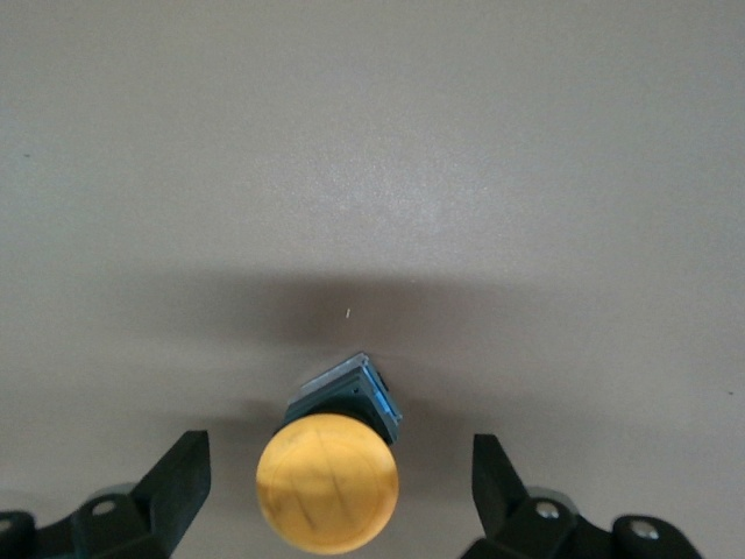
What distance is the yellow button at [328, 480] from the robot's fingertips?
That's about 47 millimeters.
